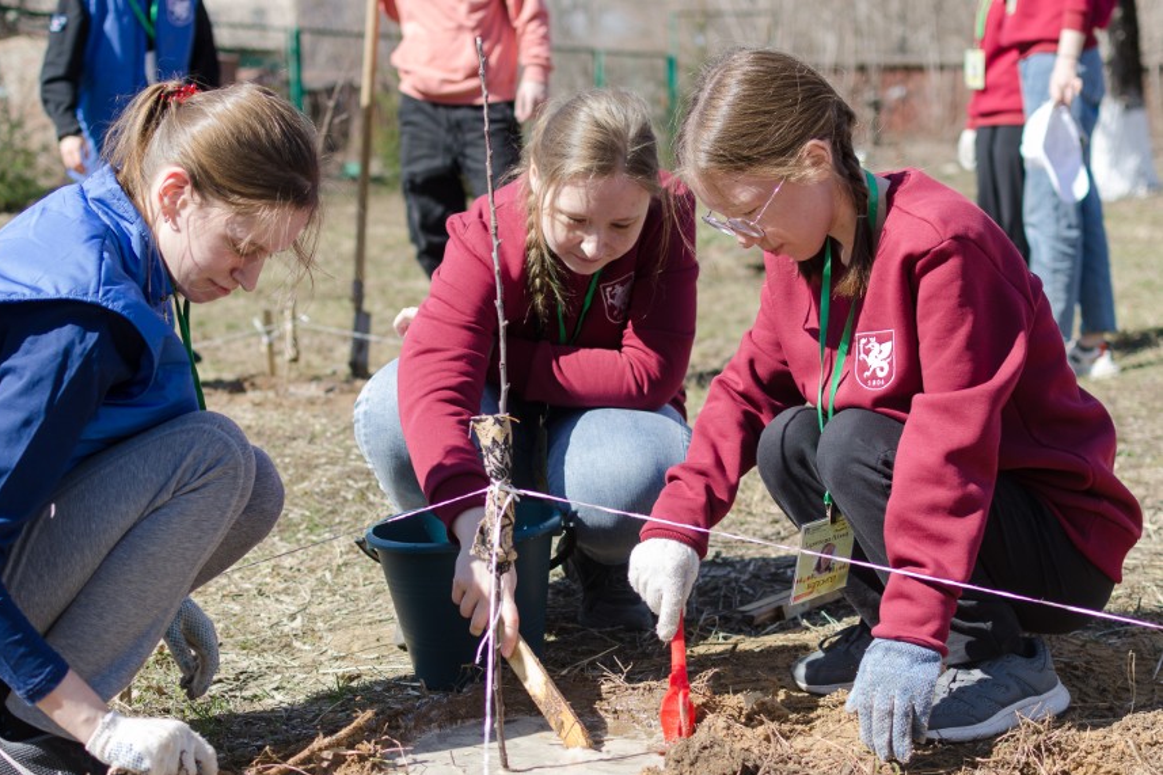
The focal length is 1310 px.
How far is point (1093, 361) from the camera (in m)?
5.41
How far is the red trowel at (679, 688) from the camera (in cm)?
232.2
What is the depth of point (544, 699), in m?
2.27
